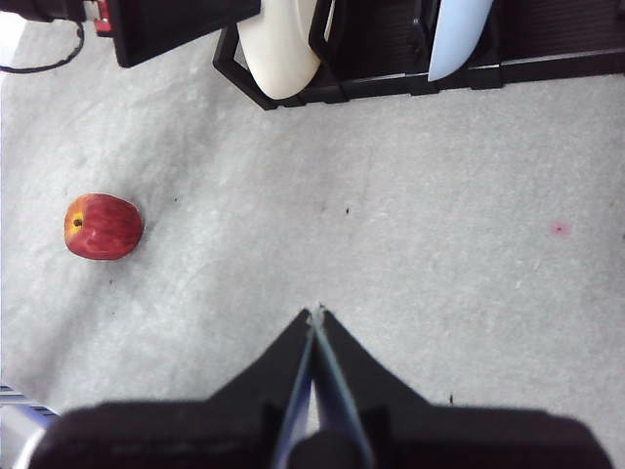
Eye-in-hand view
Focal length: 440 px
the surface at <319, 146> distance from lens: 41.1 cm
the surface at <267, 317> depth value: 38.7 cm
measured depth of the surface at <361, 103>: 40.1 cm
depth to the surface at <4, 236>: 65.0 cm
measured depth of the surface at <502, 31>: 34.5 cm
